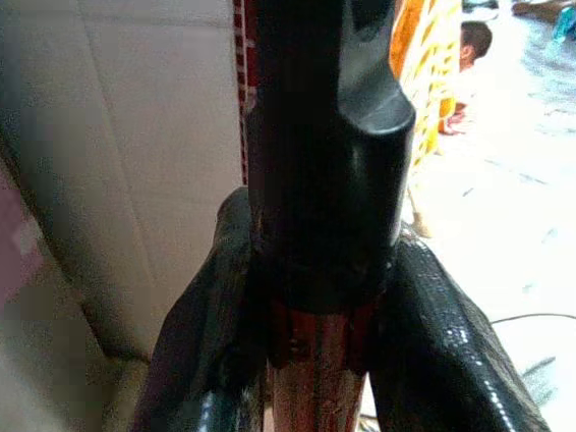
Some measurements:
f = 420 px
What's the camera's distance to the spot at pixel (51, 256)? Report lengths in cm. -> 57.5 cm
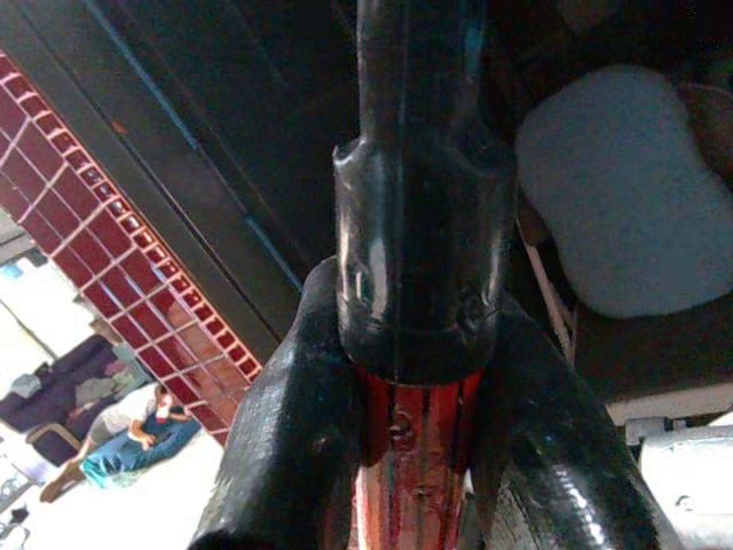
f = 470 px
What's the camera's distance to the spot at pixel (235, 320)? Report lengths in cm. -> 53.8 cm
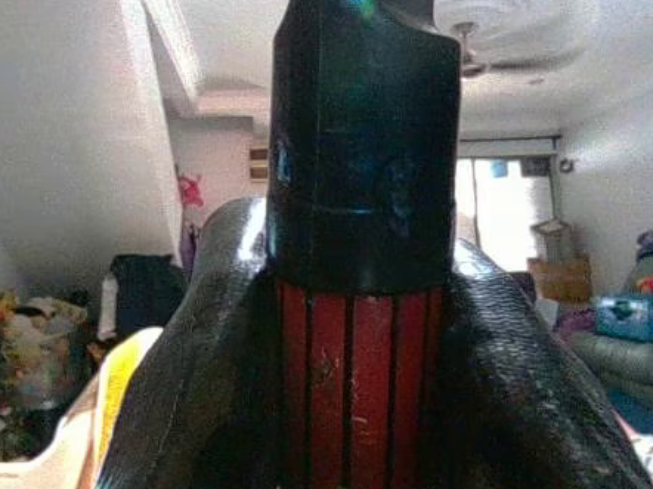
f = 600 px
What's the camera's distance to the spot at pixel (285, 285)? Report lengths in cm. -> 6.7 cm
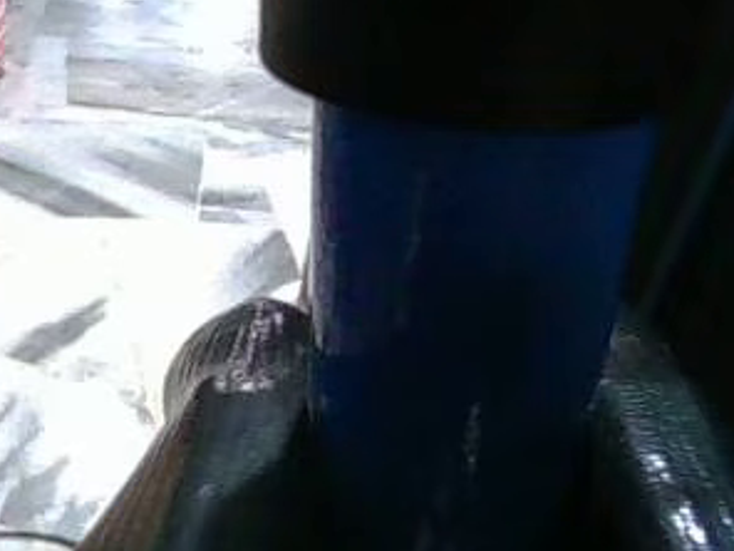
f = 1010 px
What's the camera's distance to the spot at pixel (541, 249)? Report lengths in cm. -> 6.0 cm
